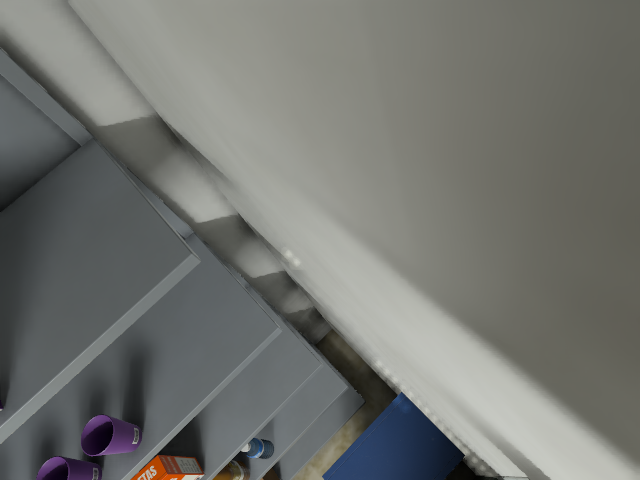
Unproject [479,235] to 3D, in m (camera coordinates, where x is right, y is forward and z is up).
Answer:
(0.068, 0.189, 0.002)

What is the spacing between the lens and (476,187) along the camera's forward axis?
0.16 metres

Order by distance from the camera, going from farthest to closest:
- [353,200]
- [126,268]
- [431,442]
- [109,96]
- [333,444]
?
[333,444]
[431,442]
[109,96]
[126,268]
[353,200]

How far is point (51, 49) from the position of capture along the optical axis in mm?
769

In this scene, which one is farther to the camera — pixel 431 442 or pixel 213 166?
pixel 431 442

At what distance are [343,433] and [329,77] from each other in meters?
2.21

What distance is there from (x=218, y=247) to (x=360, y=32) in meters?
1.28

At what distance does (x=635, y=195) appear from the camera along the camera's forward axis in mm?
108

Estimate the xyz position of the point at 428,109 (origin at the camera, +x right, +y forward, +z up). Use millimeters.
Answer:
(37, 149, 44)

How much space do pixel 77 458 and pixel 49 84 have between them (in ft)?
2.63

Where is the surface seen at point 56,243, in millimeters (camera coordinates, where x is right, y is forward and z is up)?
(-455, 765, -6)

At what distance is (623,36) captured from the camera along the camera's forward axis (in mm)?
82

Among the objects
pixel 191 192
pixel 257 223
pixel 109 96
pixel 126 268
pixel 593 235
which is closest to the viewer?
pixel 593 235

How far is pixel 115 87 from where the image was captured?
88.0 cm

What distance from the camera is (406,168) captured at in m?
0.20

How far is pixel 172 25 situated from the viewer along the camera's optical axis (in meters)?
0.33

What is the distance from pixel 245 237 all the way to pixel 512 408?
113.6cm

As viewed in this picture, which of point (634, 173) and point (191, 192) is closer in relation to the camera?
point (634, 173)

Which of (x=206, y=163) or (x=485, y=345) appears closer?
(x=485, y=345)

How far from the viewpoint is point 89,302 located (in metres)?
0.69

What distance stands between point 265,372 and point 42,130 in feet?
3.00

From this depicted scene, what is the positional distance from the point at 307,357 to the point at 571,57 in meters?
1.36

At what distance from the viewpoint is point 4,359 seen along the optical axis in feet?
2.23
